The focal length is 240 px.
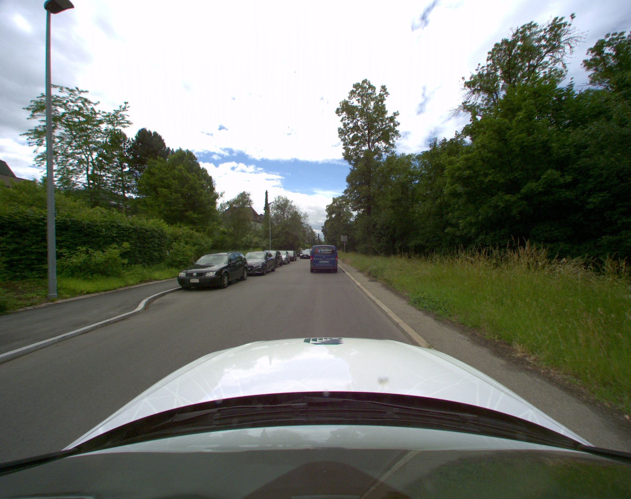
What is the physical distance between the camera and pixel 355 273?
14.9 m

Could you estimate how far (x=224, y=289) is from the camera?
9.13 meters

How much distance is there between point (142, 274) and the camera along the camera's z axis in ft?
32.7

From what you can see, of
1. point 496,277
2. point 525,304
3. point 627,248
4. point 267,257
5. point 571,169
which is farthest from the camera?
point 267,257

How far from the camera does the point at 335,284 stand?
10357mm

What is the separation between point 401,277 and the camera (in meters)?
9.54

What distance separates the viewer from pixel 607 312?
345 cm

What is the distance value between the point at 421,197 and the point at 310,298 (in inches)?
735

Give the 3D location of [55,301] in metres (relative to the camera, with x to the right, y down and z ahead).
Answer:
(-7.23, 1.45, 6.45)

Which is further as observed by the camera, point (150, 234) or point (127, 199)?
point (127, 199)

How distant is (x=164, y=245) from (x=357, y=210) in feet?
65.5

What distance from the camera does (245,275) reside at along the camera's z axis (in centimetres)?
1207

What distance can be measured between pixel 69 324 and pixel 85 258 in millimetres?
4694

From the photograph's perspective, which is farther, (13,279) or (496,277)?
(13,279)

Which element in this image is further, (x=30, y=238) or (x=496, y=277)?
(x=30, y=238)

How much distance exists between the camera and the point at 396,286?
8.89 metres

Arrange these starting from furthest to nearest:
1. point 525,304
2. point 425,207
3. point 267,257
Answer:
point 425,207 → point 267,257 → point 525,304

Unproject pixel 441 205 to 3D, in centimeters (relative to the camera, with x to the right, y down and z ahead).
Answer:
(1132, -392, 2200)

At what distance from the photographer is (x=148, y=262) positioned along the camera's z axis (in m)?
11.2

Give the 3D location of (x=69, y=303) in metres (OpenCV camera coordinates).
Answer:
(-6.75, 1.48, 6.37)

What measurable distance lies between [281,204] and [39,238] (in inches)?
1827

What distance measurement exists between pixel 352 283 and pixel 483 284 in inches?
225

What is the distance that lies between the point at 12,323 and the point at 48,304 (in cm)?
183
